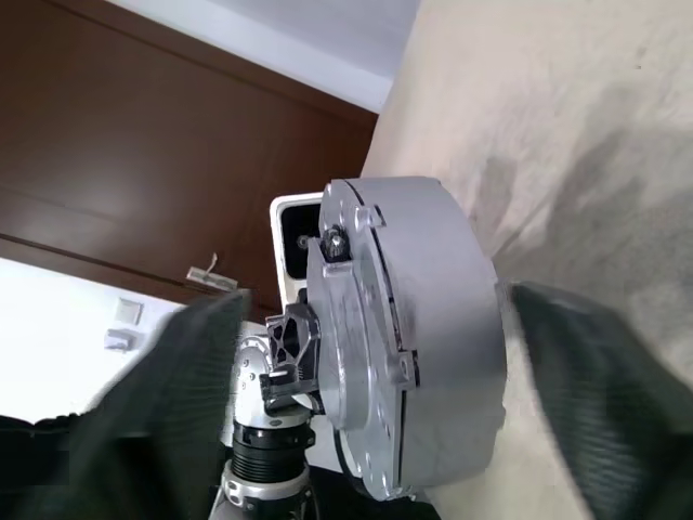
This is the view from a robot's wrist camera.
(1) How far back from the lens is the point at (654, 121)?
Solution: 21.1 centimeters
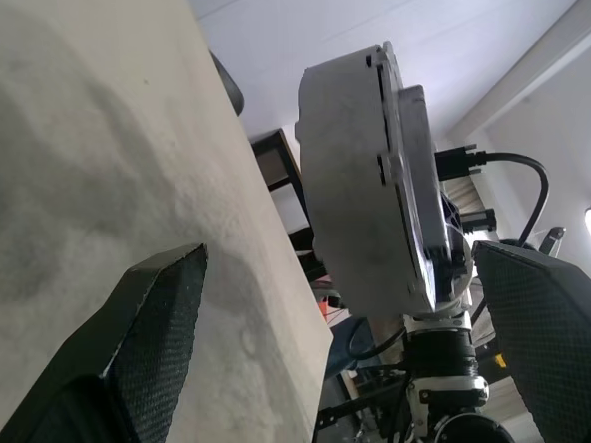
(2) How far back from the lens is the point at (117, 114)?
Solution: 27.2 centimeters
